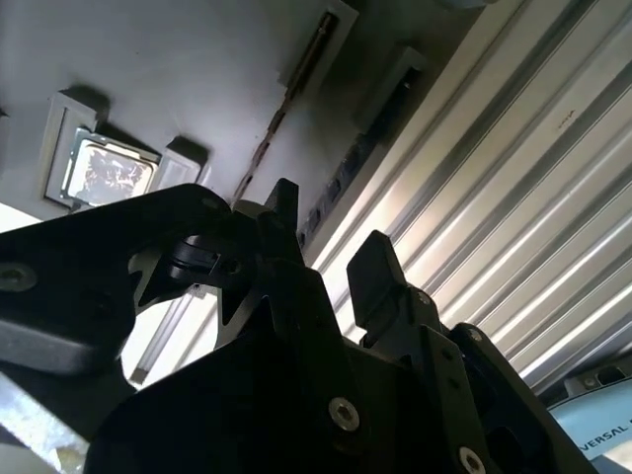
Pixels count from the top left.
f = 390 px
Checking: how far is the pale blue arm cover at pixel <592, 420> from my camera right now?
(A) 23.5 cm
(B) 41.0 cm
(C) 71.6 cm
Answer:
A
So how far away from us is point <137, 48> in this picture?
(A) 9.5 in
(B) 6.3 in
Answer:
B
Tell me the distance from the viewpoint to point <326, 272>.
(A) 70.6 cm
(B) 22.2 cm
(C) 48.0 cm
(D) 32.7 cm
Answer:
B
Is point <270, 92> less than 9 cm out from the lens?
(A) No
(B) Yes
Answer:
A
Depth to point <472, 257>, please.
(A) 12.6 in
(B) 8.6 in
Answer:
B
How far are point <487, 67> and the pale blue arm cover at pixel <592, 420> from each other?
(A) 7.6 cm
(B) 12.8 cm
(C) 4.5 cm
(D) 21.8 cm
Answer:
D
